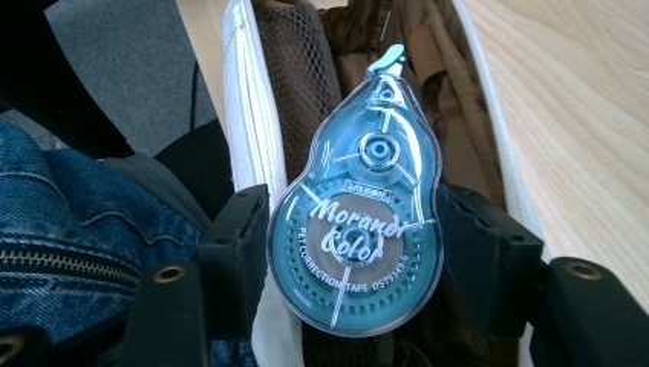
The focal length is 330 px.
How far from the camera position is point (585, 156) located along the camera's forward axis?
20.8 cm

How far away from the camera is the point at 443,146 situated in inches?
5.58

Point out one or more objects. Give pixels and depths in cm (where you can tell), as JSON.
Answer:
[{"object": "teal correction tape dispenser", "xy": [357, 219], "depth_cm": 8.9}, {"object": "open pencil case", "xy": [276, 98]}, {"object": "denim sleeve", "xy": [69, 245], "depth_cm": 14.8}]

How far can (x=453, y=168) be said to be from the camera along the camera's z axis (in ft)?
0.44

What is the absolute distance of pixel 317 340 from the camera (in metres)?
0.12

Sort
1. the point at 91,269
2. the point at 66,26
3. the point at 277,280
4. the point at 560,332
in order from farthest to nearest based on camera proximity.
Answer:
the point at 66,26 > the point at 91,269 > the point at 277,280 > the point at 560,332

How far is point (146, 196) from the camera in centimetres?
25.8

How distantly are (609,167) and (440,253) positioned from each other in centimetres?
18.7

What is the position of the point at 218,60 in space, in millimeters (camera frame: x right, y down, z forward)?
(-83, -96, 259)

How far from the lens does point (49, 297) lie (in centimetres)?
13.2

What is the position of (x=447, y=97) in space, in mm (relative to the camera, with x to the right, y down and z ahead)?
(51, -36, 137)

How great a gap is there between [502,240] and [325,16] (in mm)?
186

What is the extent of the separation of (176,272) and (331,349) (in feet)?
0.23

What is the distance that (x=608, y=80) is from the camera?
0.734ft

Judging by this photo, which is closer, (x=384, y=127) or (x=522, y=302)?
(x=522, y=302)

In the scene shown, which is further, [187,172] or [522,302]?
[187,172]

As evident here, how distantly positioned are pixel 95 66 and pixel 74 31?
0.21 meters

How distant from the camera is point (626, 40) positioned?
232 mm
